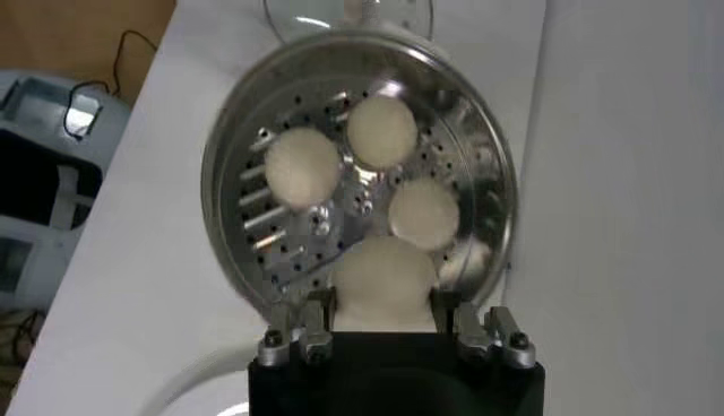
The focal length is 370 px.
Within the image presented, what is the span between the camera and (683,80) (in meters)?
0.41

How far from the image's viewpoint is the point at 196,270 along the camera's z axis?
480 mm

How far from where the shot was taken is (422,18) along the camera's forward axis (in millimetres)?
625

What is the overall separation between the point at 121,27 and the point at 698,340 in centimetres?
161.8

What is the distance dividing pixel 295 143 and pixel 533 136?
468mm

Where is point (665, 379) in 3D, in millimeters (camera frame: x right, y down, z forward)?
(276, 156, 339)

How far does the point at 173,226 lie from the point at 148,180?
0.07m

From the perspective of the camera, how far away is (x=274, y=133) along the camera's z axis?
0.39 metres

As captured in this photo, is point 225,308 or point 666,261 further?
point 225,308

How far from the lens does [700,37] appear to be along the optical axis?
403mm

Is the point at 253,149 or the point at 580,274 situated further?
the point at 580,274

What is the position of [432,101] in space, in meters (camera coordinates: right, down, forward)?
(0.074, -0.120, 0.410)

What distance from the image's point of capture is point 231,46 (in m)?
0.54

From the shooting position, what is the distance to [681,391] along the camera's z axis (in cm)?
32.5

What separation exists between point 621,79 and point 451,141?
0.895 feet

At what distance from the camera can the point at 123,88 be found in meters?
1.21

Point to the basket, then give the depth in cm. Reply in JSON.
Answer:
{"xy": [240, 136], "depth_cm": 36.5}

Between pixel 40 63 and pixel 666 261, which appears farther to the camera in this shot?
pixel 40 63
